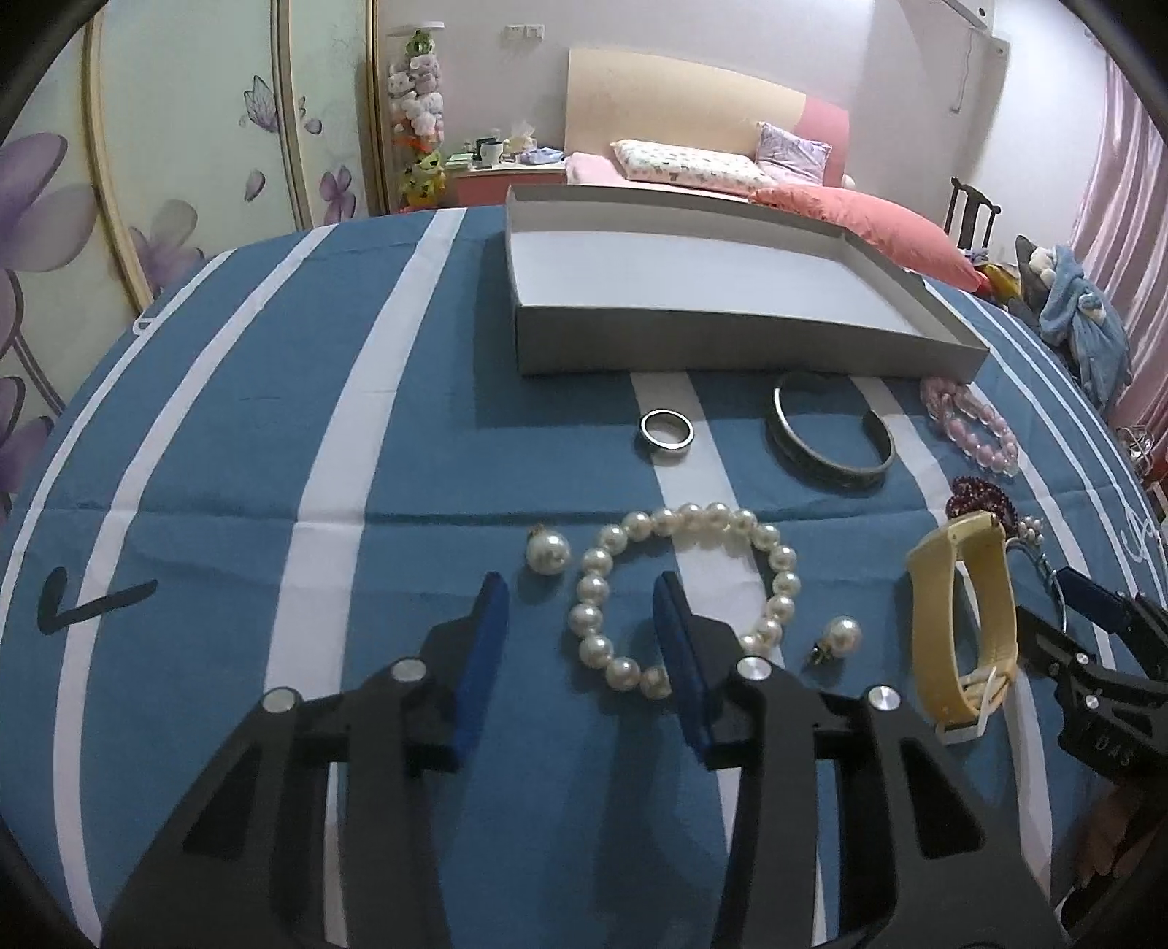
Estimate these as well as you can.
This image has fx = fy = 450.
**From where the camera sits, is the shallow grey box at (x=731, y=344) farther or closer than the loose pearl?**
Farther

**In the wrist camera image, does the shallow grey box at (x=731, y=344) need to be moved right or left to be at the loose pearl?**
Left

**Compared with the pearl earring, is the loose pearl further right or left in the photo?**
Left

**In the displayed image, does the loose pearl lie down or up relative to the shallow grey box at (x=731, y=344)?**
Down

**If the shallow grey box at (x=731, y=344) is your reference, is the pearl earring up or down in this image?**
Down

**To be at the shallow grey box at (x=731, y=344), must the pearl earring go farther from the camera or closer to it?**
Farther

